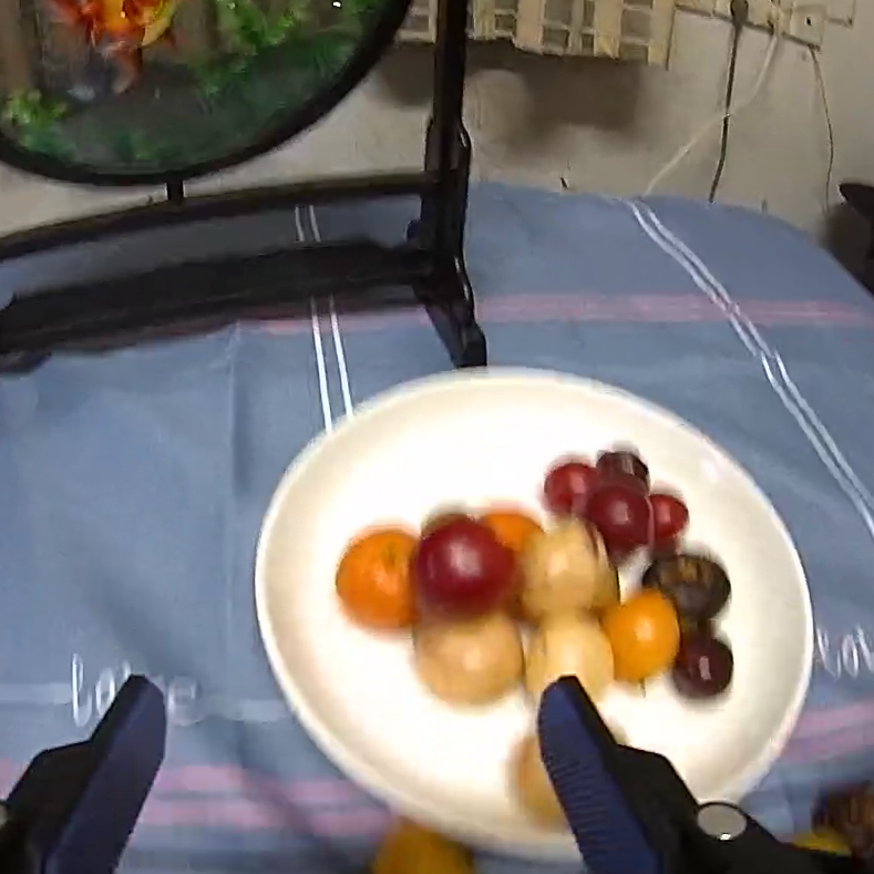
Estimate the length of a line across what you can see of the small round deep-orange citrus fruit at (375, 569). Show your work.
True size ≈ 4.1 cm
Edge pixels: (375, 628), (376, 529)
Size in the image = sqrt((376 - 375)^2 + (628 - 529)^2) = 99 px
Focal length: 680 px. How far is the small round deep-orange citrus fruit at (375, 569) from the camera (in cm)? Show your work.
Depth = focal length * true size / size in the image = 680 * 4.1 / 99 = 28.2 cm
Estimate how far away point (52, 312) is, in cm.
40.9
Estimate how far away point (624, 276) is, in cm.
48.0
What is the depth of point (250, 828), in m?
0.237
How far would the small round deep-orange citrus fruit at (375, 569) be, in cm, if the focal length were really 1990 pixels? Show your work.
Depth = focal length * true size / size in the image = 1990 * 4.1 / 99 = 82.4 cm
